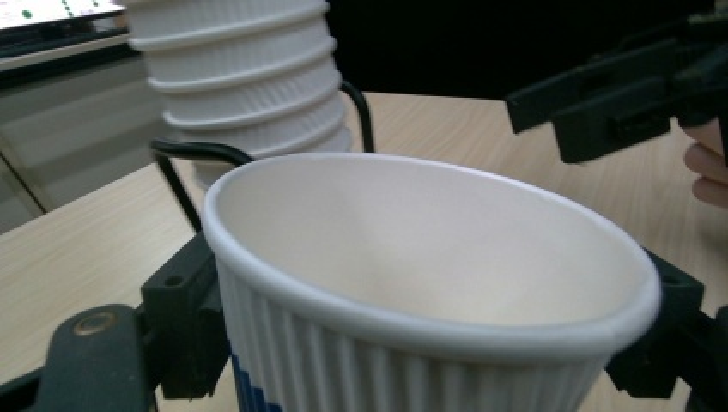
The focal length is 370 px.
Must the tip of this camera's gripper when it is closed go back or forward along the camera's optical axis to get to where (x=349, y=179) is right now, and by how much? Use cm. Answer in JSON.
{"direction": "back", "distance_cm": 2.1}

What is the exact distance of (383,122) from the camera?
1.574ft

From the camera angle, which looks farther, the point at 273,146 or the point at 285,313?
the point at 273,146

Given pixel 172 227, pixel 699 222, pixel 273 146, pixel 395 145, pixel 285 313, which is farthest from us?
pixel 395 145

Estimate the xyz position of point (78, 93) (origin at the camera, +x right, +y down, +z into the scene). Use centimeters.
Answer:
(-103.5, -40.7, 133.4)

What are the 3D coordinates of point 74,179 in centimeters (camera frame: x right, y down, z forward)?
(-107.2, -10.0, 136.5)

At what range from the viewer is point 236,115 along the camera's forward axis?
0.453 ft

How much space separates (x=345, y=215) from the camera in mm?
92

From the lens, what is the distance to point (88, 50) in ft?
3.30

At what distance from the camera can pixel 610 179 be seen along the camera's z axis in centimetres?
30.3

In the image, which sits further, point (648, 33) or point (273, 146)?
point (648, 33)

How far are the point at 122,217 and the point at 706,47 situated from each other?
456 millimetres

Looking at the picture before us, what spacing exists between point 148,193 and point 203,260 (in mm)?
402

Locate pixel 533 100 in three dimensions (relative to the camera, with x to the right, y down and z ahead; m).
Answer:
(0.095, -0.060, 0.210)

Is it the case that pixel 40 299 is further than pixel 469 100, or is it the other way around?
pixel 469 100

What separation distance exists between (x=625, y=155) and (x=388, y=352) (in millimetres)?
374

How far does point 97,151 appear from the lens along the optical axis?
4.628 ft

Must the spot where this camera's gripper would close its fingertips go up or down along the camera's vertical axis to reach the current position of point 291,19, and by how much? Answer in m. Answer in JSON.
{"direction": "up", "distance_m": 0.074}

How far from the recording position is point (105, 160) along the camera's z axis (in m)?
1.44

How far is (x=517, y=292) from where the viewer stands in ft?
0.27

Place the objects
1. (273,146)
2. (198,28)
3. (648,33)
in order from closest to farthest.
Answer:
(198,28), (273,146), (648,33)

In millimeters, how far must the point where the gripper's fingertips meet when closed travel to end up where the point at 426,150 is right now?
295

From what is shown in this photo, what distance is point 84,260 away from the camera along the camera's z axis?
12.54 inches

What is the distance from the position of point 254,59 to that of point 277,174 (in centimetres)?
6.9

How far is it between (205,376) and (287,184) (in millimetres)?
41

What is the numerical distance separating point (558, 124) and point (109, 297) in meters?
0.31

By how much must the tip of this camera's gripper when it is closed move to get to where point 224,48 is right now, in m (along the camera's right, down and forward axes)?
(-0.058, -0.061, 0.013)
